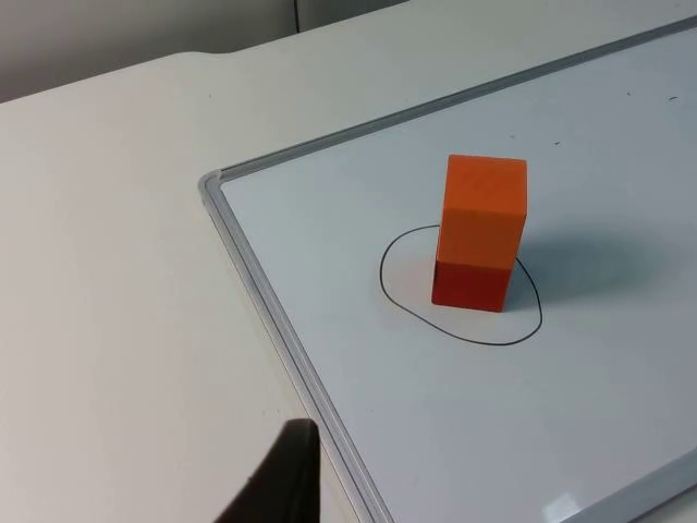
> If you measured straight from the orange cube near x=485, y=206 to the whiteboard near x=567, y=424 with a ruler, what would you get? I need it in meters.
approx 0.144 m
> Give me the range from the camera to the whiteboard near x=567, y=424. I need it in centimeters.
Estimated at 41.5 cm.
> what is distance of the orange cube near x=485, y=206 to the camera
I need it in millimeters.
Depth: 400 mm.
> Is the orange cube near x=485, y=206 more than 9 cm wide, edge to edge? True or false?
false
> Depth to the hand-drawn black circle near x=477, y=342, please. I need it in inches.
It's roughly 17.9 in from the lens.
